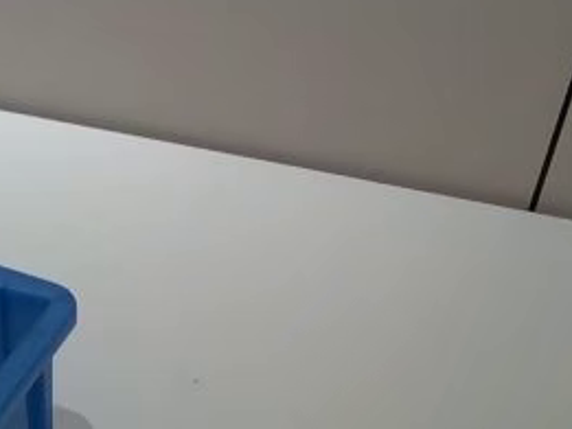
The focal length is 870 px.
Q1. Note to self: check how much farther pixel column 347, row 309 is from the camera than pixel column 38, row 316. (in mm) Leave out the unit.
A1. 132

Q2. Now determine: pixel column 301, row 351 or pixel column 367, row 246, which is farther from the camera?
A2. pixel column 367, row 246

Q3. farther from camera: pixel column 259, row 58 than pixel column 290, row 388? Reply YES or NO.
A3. YES

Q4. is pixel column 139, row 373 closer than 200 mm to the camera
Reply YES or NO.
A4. NO

